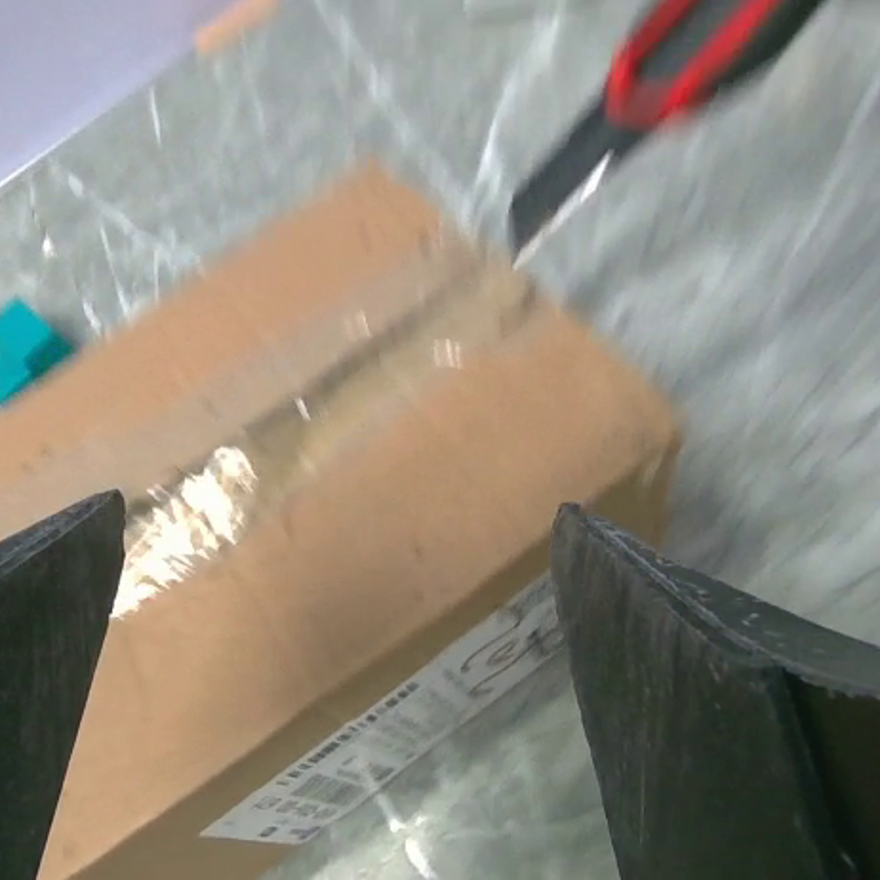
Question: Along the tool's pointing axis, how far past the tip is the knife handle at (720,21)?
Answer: 10.1cm forward.

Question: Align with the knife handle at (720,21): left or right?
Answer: right

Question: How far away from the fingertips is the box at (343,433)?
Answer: Estimated at 7.5cm.

